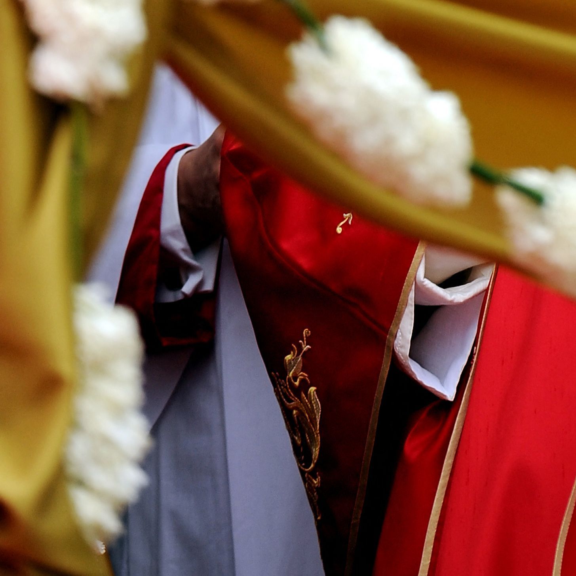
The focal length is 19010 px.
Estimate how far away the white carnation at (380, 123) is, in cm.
1287.7
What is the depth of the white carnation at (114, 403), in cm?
1284.4
